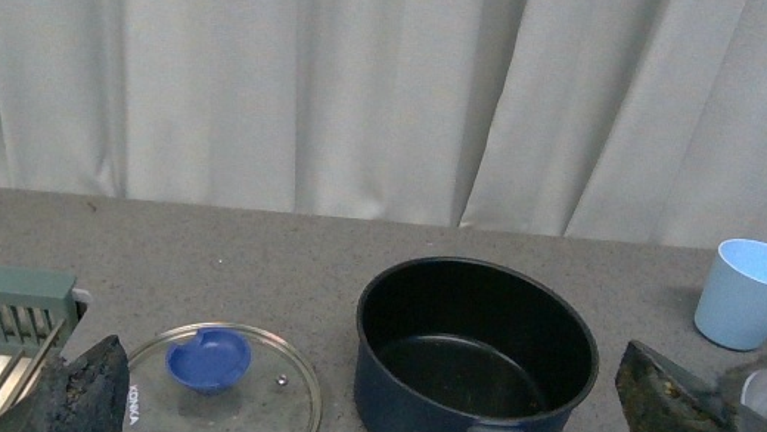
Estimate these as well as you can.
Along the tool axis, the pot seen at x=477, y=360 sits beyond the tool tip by 31.1 cm.
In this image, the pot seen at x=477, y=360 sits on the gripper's right.
